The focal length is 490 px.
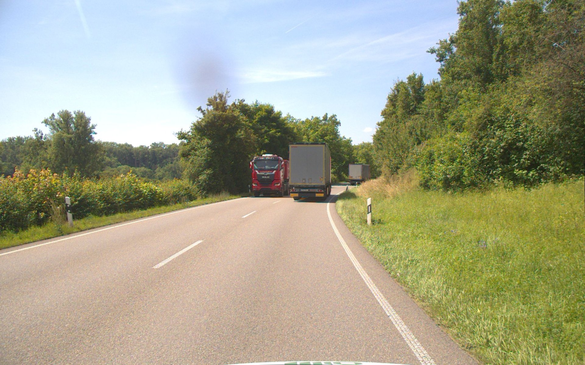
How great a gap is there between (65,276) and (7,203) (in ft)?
28.3

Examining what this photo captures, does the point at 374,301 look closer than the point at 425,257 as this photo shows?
Yes

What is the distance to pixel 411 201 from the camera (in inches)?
897

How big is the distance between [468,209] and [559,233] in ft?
17.2

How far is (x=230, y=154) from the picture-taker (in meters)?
46.2

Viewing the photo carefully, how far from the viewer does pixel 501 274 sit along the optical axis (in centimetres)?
688

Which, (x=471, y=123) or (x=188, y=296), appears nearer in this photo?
(x=188, y=296)

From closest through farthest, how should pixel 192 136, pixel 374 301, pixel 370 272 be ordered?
pixel 374 301, pixel 370 272, pixel 192 136

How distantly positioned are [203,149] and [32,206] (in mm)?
27793

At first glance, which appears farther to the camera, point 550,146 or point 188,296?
point 550,146

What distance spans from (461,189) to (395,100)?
53231 mm

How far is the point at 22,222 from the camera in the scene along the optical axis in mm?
15514

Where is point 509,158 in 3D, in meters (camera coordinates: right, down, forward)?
(8.92, -0.83, 20.68)

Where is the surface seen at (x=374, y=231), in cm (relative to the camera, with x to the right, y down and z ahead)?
(209, 134, 1331)

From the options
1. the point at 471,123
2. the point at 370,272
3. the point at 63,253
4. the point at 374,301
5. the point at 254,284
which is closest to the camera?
the point at 374,301

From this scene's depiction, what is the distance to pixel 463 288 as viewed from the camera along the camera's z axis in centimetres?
651

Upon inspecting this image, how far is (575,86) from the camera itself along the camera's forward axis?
60.3 ft

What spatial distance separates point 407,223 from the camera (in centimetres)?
1565

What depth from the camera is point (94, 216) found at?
1758 cm

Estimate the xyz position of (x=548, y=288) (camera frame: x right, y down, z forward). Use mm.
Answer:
(3165, 1303, 6187)

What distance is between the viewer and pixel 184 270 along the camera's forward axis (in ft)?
27.4

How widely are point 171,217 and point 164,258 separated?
10899mm

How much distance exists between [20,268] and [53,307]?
3.30m
